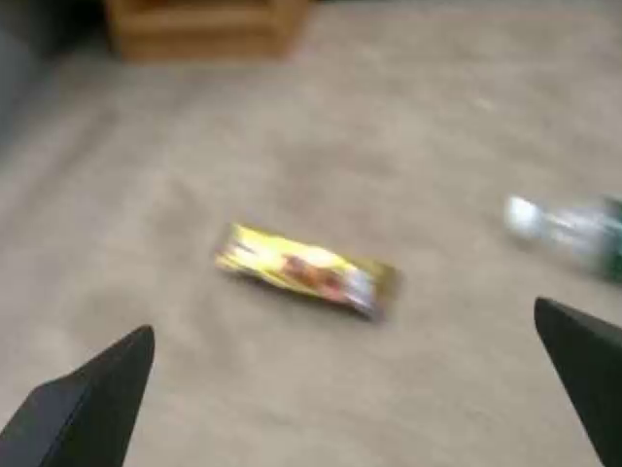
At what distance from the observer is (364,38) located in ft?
3.51

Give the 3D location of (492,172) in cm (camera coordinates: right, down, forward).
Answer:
(24.9, -6.2, 66.4)

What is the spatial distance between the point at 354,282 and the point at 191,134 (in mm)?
443

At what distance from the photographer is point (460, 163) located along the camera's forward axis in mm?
688

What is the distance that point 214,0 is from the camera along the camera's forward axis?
113.6cm

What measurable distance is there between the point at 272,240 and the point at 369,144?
252 mm

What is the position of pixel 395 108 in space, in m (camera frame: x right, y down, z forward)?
(0.143, -0.158, 0.829)

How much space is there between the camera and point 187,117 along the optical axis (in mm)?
892

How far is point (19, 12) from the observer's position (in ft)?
3.25

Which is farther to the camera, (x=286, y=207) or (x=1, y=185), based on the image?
(x=1, y=185)

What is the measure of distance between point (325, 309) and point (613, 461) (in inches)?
16.65

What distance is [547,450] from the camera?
38.1 centimetres

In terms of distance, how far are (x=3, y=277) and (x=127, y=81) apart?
0.52m

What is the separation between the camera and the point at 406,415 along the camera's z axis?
41.6cm

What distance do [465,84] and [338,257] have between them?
45.7 cm

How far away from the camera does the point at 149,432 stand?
0.43 metres

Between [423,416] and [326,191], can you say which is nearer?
[423,416]

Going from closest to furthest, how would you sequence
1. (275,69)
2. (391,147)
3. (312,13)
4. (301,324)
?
(301,324), (391,147), (275,69), (312,13)

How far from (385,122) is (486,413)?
0.46m

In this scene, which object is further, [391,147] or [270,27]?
[270,27]

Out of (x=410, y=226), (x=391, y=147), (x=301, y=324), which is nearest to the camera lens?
(x=301, y=324)

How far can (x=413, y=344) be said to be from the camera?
47.1cm

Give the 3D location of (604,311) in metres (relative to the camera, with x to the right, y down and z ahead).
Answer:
(0.294, 0.059, 0.476)
